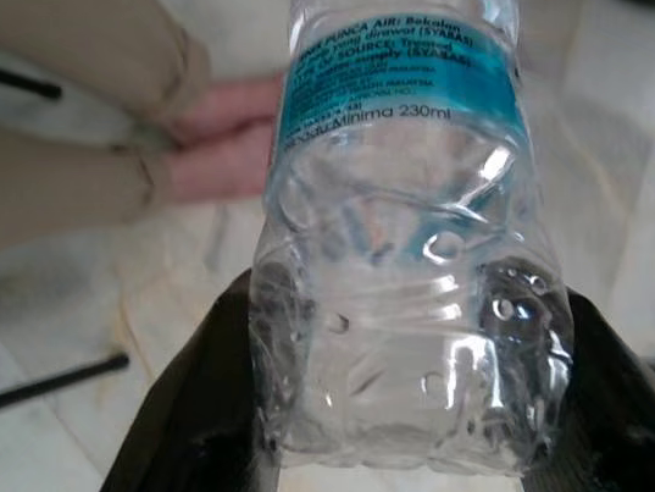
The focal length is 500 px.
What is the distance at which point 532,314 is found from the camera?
0.223ft

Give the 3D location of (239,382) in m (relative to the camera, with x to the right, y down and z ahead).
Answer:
(-0.012, 0.018, 0.067)

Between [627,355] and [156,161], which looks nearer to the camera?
[627,355]

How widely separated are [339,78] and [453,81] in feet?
0.059

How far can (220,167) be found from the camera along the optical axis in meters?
0.662

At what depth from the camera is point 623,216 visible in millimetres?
596

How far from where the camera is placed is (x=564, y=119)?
2.002 feet

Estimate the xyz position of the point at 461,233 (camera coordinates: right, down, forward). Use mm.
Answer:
(20, -2, 72)

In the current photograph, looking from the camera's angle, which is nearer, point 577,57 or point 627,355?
point 627,355

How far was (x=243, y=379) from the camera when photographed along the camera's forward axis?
0.068 metres

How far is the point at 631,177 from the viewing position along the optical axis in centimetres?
59.7

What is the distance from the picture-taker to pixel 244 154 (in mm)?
669

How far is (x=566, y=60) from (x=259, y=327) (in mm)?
670

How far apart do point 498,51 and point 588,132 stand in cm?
61.1

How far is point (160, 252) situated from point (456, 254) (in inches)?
29.78

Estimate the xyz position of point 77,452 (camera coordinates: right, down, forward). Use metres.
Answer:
(-0.401, 0.331, 0.813)

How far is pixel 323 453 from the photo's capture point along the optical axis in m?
0.073

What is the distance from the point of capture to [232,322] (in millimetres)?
76

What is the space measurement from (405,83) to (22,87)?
3.148 feet
